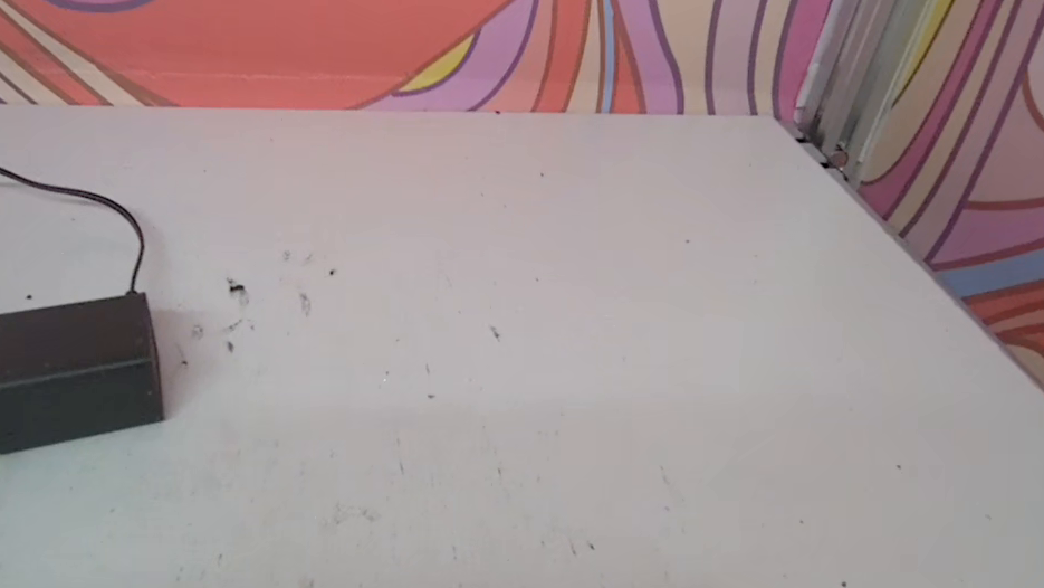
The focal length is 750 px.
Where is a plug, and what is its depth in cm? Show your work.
Position in the image: (60, 380)
Edge pixels: (28, 309), (52, 443)
Apparent size = √((52 − 28)² + (443 − 309)²) = 136 px
Actual size ≈ 4.0 cm
Distance from the camera = focal length × actual size / apparent size = 750 × 4.0 / 136 = 22.1 cm
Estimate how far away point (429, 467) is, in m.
0.233
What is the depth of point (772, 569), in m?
0.214
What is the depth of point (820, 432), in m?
0.255
